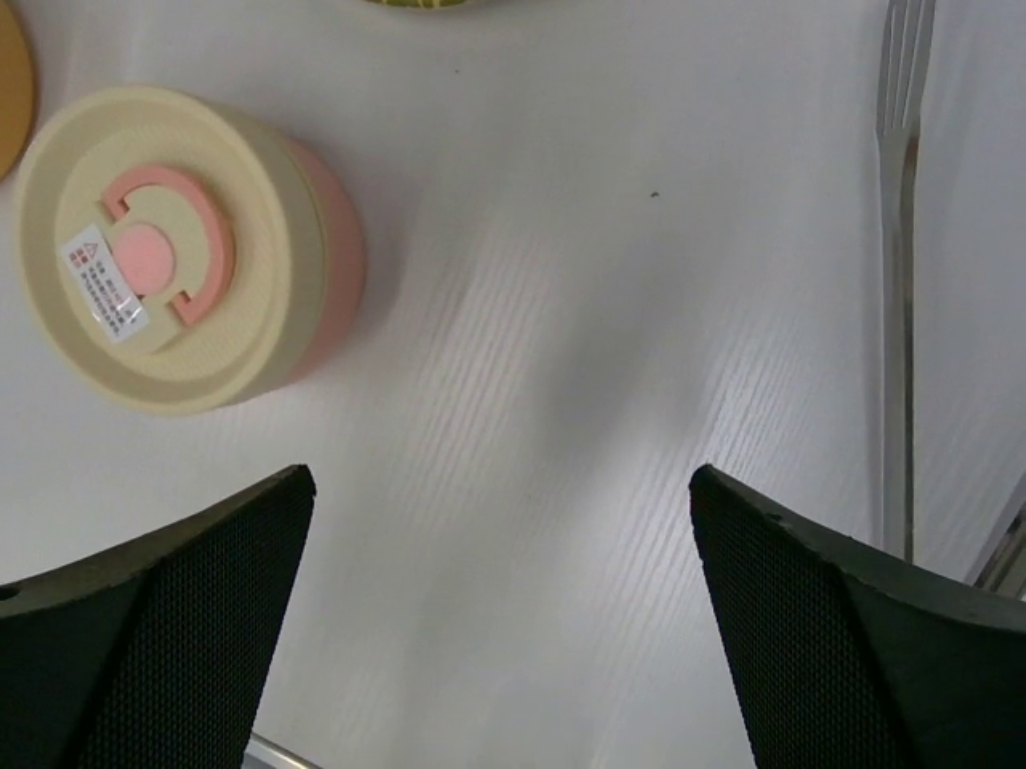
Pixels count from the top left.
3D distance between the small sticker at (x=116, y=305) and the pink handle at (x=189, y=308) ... 1in
